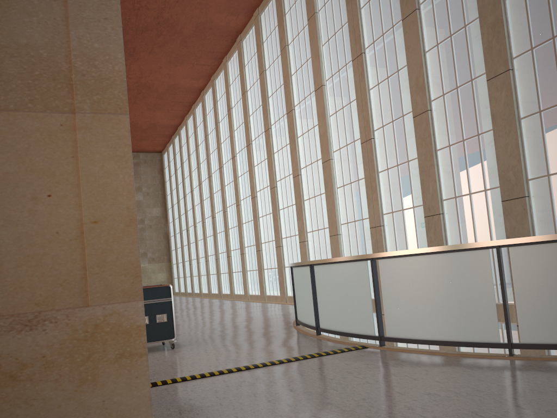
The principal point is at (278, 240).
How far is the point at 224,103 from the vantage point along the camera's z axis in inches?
1426

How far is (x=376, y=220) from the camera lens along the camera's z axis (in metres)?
19.2

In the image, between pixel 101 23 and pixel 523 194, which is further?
pixel 523 194

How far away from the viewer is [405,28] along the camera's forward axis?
55.3 ft

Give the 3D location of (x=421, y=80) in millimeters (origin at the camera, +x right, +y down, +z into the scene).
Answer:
(4840, -5412, 16316)

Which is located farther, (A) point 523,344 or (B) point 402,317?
(B) point 402,317

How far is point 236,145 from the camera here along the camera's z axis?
34.4m

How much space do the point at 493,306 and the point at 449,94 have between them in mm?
10044

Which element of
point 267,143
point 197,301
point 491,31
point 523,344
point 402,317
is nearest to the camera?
point 523,344

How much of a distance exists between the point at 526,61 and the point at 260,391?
11.5 meters

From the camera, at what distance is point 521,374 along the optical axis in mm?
6203

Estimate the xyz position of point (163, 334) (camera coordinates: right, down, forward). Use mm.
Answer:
(-2699, 2214, 11293)

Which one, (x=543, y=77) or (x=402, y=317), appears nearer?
(x=402, y=317)

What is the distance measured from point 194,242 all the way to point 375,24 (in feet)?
107

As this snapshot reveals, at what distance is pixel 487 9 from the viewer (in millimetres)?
13660

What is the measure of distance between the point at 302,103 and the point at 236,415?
69.4ft

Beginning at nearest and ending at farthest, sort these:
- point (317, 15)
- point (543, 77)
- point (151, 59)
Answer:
1. point (543, 77)
2. point (317, 15)
3. point (151, 59)

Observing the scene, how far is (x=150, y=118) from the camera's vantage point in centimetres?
4685

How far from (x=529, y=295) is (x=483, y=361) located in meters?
1.18

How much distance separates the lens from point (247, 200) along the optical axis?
33.1 m

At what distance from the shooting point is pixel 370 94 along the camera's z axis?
63.1ft

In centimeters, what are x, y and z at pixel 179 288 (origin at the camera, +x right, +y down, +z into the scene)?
(-1129, 550, 5502)

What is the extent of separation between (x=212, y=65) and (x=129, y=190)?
33.6 metres
